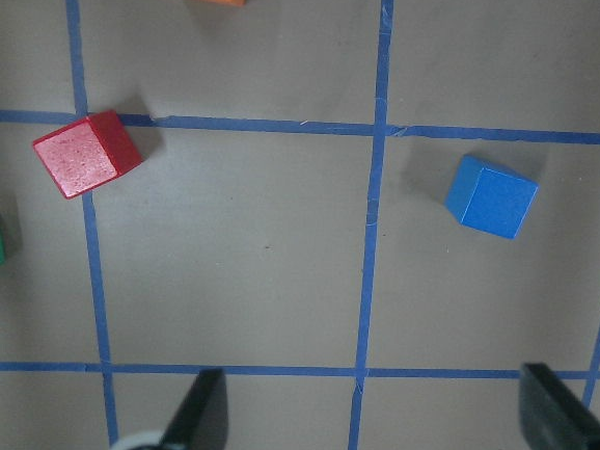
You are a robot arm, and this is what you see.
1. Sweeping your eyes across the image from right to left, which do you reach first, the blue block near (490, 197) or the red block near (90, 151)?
the blue block
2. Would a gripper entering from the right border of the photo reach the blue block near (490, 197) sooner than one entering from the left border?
yes
